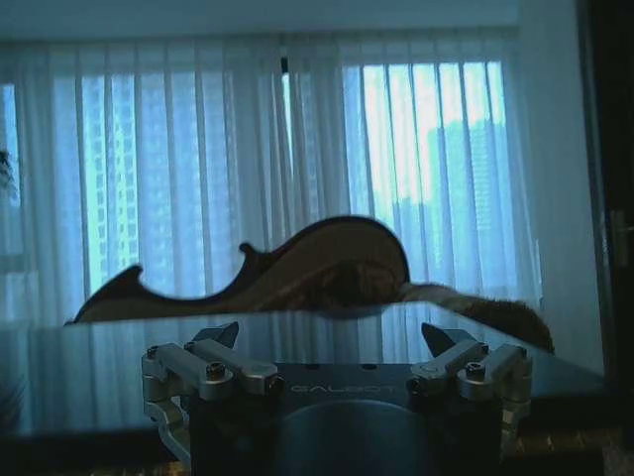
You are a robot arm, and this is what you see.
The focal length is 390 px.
Can you tell me whether the spot at column 430, row 175 or the spot at column 119, row 281 is closer to the camera?
(A) the spot at column 430, row 175
(B) the spot at column 119, row 281
B
Estimate the camera's range to the spot at column 510, row 280.
(A) 5.67 m
(B) 2.60 m
B
How far away from the viewer does the spot at column 475, row 46 sit?
(A) 2.67 m
(B) 1.90 m
A
I need the actual distance from the spot at column 257, row 238 to the spot at column 510, row 280, not the on-screen one.
(A) 18.33 m
(B) 8.34 m
(C) 1.72 m
(D) 3.79 m
C
How far away does the spot at column 111, row 180 sit from the point where this was shot?
(A) 1.31 m
(B) 2.47 m
(C) 4.66 m
B
is the camera less than 5.2 m away from the spot at column 80, row 154
(A) No
(B) Yes
B
Let me know the depth of the spot at column 257, row 238.
(A) 2.51 m
(B) 4.01 m
A
